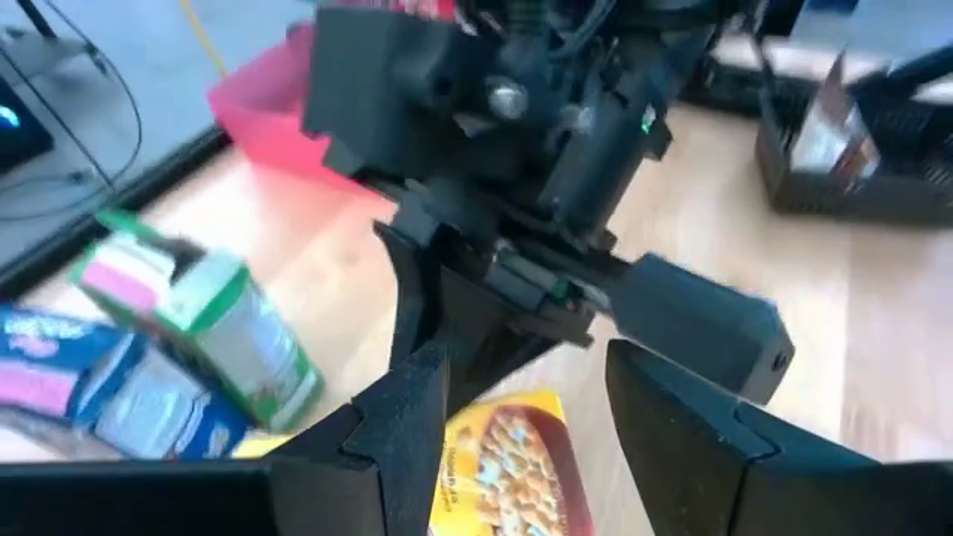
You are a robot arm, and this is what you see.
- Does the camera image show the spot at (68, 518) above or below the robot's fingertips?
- The spot at (68, 518) appears below the robot's fingertips in the camera image.
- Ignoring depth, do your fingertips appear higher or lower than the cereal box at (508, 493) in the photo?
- In the photo, the fingertips appear higher than the cereal box at (508, 493).
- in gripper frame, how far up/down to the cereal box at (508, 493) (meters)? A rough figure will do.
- In the gripper frame, the vertical correction needed to align with the cereal box at (508, 493) is 0.07 meters down.
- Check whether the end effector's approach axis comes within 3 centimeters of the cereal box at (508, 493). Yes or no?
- No
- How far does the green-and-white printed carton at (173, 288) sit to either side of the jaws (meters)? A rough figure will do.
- Estimate: 0.14 meters to the left.
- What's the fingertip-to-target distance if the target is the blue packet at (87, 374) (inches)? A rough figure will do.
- 7 inches in a straight line.
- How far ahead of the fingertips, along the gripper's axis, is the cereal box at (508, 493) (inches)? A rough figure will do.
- 1 inch more.
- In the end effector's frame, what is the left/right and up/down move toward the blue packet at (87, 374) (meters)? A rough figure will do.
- It's 0.15 meters to the left and 0.04 meters down in the gripper's frame.
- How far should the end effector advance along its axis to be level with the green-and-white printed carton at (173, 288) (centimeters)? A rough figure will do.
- 9 centimeters from the fingertips.
